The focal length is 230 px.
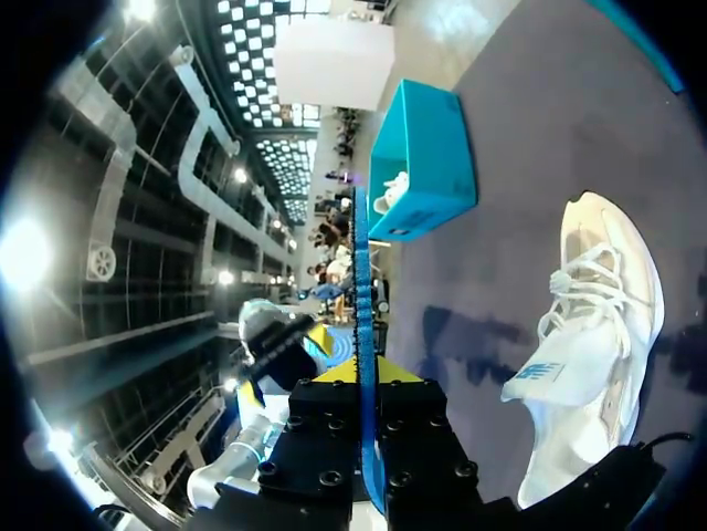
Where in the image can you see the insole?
[359,288]

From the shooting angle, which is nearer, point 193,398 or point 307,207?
point 193,398

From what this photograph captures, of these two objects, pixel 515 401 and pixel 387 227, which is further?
pixel 387 227

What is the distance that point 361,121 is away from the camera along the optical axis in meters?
6.30

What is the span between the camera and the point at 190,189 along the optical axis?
4.38 m

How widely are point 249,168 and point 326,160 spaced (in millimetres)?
2833

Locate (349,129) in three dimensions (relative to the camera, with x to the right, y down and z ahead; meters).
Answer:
(-0.611, -4.483, 6.381)

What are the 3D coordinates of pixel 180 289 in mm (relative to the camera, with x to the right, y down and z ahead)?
(-4691, 439, 4384)

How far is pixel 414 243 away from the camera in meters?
0.69

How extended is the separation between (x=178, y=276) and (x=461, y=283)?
6210 mm

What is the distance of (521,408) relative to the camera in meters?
0.23

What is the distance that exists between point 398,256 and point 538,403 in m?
0.78

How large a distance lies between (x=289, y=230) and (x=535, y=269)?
817.3cm

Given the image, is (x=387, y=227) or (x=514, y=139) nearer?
(x=514, y=139)

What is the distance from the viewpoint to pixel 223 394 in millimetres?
5646

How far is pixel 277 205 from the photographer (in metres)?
7.64

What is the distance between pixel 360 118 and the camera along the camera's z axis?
6228 mm

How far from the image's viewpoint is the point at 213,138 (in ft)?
15.57
